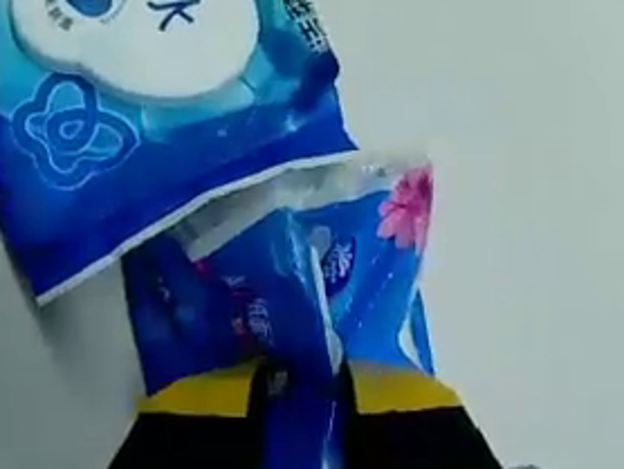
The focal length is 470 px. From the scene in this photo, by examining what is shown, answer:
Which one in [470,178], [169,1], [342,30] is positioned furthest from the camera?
[470,178]

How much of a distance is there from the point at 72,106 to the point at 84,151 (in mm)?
13

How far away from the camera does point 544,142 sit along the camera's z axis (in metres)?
0.218

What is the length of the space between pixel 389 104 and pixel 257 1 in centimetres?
7.6

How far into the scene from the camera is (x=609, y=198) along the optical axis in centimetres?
23.8

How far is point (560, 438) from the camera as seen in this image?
0.229 meters

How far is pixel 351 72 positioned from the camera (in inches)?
7.09

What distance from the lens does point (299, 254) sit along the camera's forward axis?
0.365 ft

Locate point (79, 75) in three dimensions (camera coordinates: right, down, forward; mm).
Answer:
(-63, -41, 112)

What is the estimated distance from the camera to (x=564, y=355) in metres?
0.226

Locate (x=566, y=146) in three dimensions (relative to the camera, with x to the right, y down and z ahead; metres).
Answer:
(0.137, -0.042, 0.224)

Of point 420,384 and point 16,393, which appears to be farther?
point 16,393

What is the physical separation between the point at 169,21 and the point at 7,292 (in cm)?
10.6

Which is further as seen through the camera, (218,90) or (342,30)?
(342,30)

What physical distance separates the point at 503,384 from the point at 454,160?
0.368 ft

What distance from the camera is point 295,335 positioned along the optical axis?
0.113 m

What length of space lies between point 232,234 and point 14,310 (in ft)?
0.295

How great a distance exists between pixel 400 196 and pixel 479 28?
0.126m

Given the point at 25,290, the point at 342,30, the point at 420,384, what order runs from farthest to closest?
the point at 342,30, the point at 25,290, the point at 420,384

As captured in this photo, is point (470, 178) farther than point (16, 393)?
Yes

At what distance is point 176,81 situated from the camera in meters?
0.122

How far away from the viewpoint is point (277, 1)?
0.434 ft

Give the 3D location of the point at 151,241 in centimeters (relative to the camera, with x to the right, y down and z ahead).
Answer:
(-4.5, 0.3, 12.8)
